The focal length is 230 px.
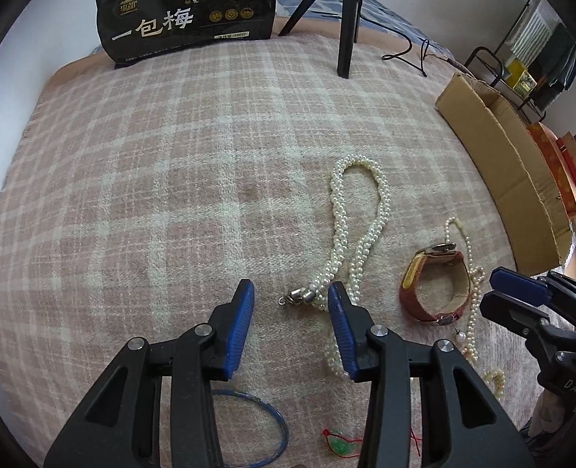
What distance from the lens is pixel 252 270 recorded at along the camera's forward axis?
0.433 feet

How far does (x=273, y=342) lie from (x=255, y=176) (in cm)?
10.7

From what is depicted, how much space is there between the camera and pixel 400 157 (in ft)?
0.585

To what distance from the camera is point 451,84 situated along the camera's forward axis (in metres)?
0.179

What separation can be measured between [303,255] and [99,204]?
0.154 metres

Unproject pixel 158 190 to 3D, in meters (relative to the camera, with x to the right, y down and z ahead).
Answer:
(-0.089, -0.030, 0.139)

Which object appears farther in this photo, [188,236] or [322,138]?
[322,138]

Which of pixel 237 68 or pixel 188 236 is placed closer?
pixel 188 236

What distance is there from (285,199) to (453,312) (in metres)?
0.142

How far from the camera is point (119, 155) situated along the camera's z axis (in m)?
0.143

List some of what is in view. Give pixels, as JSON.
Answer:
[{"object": "twisted pearl necklace", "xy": [357, 231]}]

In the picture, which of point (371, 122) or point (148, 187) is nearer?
point (148, 187)

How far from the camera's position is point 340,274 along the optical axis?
5.44 inches

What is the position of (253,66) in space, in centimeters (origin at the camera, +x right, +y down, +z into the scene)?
(-3.7, -18.2, 19.9)

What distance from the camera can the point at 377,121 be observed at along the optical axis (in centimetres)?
19.1

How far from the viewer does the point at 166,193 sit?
0.456ft

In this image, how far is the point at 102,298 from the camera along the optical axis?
0.109 metres

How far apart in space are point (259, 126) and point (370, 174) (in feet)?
0.313
